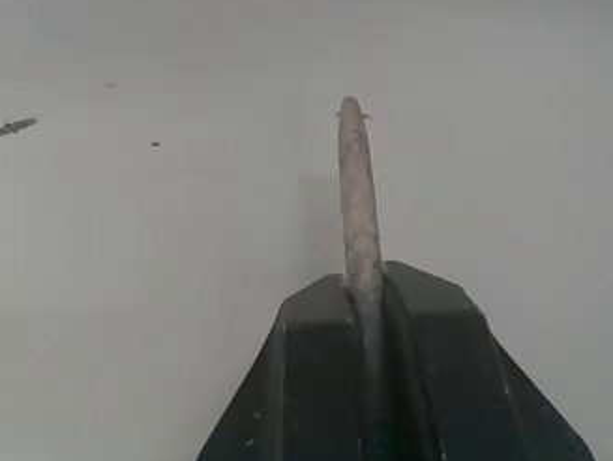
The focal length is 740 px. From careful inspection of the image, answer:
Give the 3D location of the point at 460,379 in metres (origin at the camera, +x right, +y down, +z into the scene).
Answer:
(0.014, 0.014, 0.069)

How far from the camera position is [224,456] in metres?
0.067

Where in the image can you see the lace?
(355,201)

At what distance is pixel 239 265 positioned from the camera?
0.375 ft

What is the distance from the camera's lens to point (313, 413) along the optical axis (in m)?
0.067

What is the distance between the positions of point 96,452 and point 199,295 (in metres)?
0.027

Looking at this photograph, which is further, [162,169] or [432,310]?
[162,169]

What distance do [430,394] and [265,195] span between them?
61mm

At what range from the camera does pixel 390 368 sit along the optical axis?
0.264ft

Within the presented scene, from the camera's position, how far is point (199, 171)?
0.124 meters

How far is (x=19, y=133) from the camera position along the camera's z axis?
0.127m

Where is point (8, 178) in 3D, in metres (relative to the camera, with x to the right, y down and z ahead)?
(-0.050, -0.009, 0.122)

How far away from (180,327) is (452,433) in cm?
5.5

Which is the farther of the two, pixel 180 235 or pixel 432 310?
pixel 180 235

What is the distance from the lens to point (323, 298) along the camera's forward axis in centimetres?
8.8

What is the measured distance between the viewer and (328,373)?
0.235 feet

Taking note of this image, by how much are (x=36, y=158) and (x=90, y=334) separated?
0.116 ft
